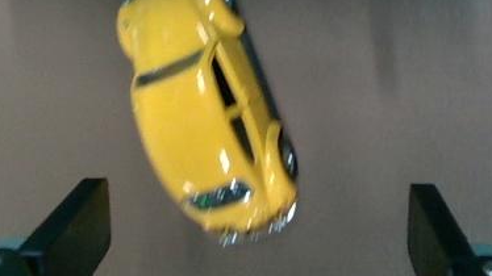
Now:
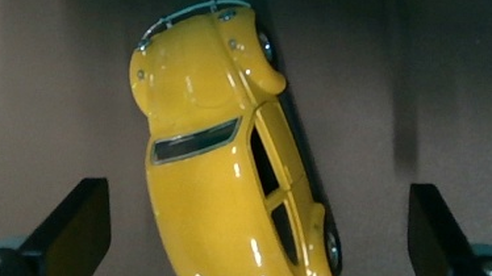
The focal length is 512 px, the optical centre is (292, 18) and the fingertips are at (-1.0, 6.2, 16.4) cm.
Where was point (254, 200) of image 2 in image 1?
[216, 112]
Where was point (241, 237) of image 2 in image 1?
[206, 140]
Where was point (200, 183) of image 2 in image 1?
[173, 100]
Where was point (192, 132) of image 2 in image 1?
[166, 65]
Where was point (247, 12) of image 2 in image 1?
out of view
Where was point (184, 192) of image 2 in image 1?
[161, 108]
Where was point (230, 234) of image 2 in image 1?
[198, 139]
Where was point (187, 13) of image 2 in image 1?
out of view
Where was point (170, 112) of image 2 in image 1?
[149, 52]
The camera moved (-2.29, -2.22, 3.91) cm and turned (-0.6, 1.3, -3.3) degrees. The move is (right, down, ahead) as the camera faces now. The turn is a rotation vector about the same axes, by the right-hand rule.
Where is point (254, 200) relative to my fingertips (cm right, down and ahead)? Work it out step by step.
In image 1: (216, 112)
Lens distortion: small
Without the rotation = (216, 112) rotated by (0.6, -1.3, 3.3) degrees = (199, 102)
Disparity in y = 102 - 200 = -98 px
Pixels from centre = 102 - 18 = 84 px
Depth = (focal length × move down - pixels from centre × move ahead) / disparity = (512 × (-2.22) - 84 × 3.91) / (-98) = (-1136.64 - 328.44) / (-98) = -1465.08 / (-98) = 14.9 cm
Right of the camera = (x - centre x) × depth / focal length = (254 - 292) × 14.9 / 512 = -1.1 cm
Down from the camera = (y - centre y) × depth / focal length = (200 - 18) × 14.9 / 512 = 5.3 cm
Offset = (right, down, depth) - fingertips = (-1.1, 5.3, 14.9) - (-1.0, 6.2, 16.4) = (-0.1, -0.9, -1.5) cm
Would the fingertips close on that exact spot? yes
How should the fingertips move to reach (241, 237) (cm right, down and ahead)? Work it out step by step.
In image 1: (206, 140)
Lens distortion: small
Without the rotation = (206, 140) rotated by (0.6, -1.3, 3.3) degrees = (187, 129)
Disparity in y = 129 - 237 = -108 px
Pixels from centre = 129 - 18 = 111 px
Depth = (focal length × move down - pixels from centre × move ahead) / disparity = (512 × (-2.22) - 111 × 3.91) / (-108) = (-1136.64 - 434.01) / (-108) = -1570.65 / (-108) = 14.5 cm
Right of the camera = (x - centre x) × depth / focal length = (241 - 292) × 14.5 / 512 = -1.4 cm
Down from the camera = (y - centre y) × depth / focal length = (237 - 18) × 14.5 / 512 = 6.2 cm
Offset = (right, down, depth) - fingertips = (-1.4, 6.2, 14.5) - (-1.0, 6.2, 16.4) = (-0.4, 0.0, -1.9) cm
Would the fingertips close on that exact spot? yes
